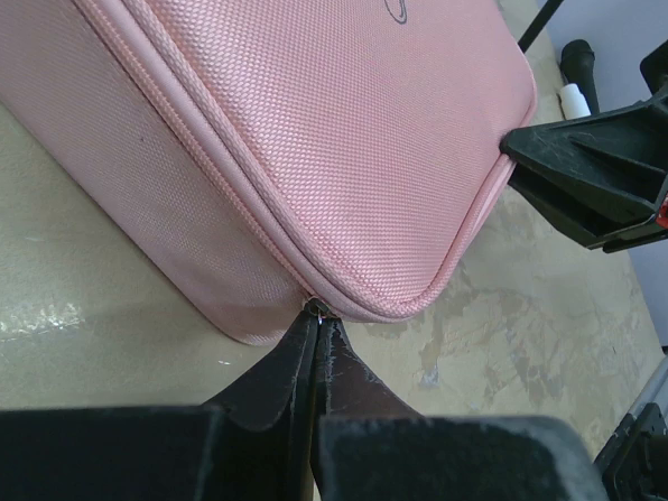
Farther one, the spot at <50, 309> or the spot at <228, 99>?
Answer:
the spot at <50, 309>
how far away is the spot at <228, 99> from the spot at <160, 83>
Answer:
1.7 centimetres
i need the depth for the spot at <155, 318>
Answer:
17.7 centimetres
